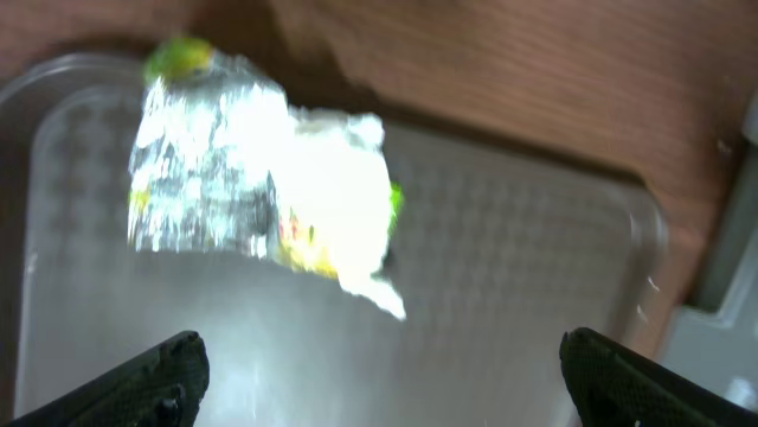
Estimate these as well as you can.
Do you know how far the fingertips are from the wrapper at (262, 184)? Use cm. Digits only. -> 10.6
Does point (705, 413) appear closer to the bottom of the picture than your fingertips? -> yes
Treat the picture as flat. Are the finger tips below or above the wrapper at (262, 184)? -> below
